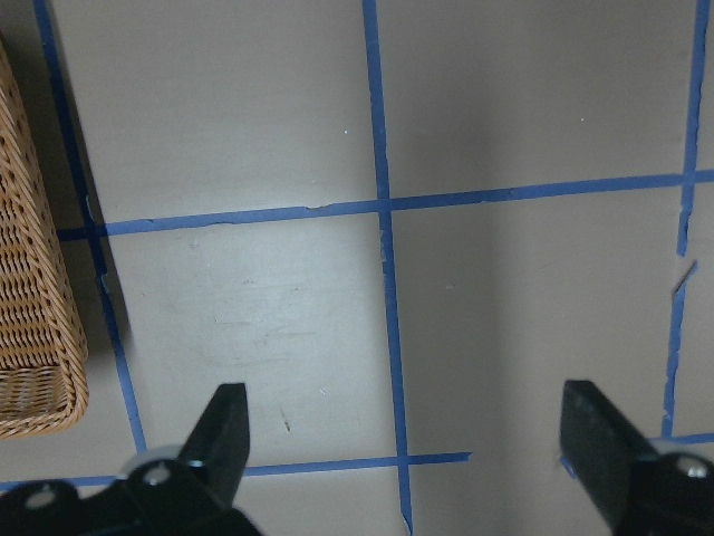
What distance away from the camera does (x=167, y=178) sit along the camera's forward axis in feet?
1.355

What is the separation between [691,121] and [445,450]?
0.340 metres

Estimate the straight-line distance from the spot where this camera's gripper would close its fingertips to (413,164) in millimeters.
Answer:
277

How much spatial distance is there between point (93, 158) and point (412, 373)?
1.034ft

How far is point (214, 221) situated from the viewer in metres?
0.423

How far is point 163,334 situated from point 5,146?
18.5cm

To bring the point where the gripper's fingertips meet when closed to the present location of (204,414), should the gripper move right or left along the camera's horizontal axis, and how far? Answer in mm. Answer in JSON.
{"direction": "left", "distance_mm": 50}

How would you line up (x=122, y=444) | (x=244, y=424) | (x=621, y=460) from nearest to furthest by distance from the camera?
(x=621, y=460) → (x=244, y=424) → (x=122, y=444)

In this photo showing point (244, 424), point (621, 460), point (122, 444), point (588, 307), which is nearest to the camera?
point (621, 460)

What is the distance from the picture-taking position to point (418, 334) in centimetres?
44.8

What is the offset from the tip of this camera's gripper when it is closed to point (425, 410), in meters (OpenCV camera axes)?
(0.042, 0.090, 0.309)

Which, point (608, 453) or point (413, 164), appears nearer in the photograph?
point (608, 453)

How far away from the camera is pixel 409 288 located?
1.432ft

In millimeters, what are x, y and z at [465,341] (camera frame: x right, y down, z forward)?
(86, 64, 449)

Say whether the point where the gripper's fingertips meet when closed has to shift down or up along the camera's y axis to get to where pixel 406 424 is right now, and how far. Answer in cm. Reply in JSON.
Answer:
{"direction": "down", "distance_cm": 10.5}

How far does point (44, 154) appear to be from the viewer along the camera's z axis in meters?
0.409

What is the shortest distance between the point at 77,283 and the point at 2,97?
0.155 metres

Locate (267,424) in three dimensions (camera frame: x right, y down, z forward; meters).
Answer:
(-0.090, 0.144, 0.474)

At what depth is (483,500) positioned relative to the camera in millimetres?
494

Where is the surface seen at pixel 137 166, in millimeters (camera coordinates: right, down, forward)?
(-180, -78, 411)

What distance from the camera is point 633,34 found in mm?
379

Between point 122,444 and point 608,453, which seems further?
point 122,444

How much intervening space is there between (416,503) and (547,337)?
20.1cm

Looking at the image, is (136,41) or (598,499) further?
(136,41)

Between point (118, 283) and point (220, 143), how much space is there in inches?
5.83

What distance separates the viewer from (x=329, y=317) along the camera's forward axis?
445 millimetres

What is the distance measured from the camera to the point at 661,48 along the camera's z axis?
38.2 centimetres
